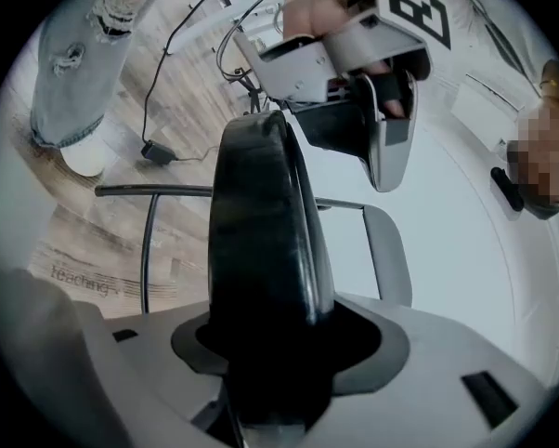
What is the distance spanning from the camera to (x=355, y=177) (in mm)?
1035

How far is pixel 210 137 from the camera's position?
676mm

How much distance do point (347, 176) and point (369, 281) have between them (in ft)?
2.708

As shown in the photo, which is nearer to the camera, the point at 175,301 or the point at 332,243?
the point at 175,301

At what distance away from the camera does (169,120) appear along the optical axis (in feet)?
1.348

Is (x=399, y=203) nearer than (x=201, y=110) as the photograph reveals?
No

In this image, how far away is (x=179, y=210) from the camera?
47.1 cm

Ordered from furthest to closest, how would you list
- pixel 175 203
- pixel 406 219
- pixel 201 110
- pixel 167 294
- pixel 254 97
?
1. pixel 254 97
2. pixel 406 219
3. pixel 201 110
4. pixel 175 203
5. pixel 167 294

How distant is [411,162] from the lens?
2.988 ft

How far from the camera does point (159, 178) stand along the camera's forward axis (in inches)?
15.49

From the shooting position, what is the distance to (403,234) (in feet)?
2.434

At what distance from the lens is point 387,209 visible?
33.25 inches

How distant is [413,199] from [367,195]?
37.7cm

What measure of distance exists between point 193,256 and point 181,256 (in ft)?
0.199

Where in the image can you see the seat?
(265, 225)

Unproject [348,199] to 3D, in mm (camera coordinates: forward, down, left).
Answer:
(978, -185, -520)

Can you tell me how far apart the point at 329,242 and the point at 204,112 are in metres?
1.123

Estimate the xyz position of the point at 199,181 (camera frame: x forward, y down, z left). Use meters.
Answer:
(0.585, -0.192, 0.371)
